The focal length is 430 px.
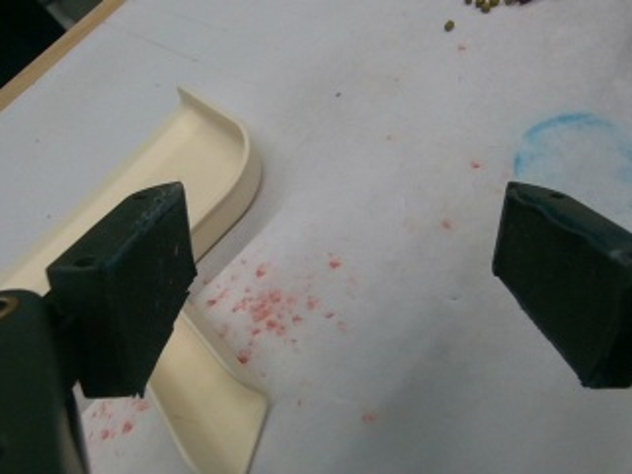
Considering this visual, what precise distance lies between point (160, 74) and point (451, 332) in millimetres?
258

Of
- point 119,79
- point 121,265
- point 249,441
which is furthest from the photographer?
point 119,79

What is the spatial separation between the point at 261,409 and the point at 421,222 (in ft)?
0.300

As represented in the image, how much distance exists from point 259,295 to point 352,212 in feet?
0.170

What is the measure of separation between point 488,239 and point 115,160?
21.8 cm

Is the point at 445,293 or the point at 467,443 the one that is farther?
the point at 445,293

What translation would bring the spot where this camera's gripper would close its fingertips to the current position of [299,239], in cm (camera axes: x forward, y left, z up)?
(7.6, 1.3, -0.6)

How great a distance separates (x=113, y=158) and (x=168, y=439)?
0.175m

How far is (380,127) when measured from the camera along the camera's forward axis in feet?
0.655

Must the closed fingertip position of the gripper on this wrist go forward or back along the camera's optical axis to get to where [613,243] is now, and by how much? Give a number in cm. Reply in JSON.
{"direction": "back", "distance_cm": 3.3}

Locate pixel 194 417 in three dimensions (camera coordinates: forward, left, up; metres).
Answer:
(0.157, 0.045, -0.066)

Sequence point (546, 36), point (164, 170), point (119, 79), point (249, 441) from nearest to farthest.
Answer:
point (249, 441) → point (546, 36) → point (164, 170) → point (119, 79)

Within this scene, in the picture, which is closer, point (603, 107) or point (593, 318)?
point (593, 318)

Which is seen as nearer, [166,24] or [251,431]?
[251,431]

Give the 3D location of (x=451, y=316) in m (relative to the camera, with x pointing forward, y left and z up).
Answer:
(0.146, -0.046, -0.027)

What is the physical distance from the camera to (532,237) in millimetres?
93

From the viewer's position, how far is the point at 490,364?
0.134 m

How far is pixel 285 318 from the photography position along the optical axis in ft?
0.547

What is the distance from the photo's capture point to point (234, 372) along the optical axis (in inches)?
5.80

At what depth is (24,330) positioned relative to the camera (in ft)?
0.212

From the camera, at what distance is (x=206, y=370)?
0.166 m

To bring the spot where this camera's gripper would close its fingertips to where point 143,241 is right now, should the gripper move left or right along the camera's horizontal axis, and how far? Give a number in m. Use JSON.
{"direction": "left", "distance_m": 0.040}

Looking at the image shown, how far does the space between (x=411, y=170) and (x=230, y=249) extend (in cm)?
8.7

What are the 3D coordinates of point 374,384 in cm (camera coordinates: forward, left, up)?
(14.3, -2.0, -4.9)

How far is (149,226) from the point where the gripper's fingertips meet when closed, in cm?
4.5

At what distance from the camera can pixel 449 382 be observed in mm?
136

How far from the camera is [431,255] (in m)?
0.159
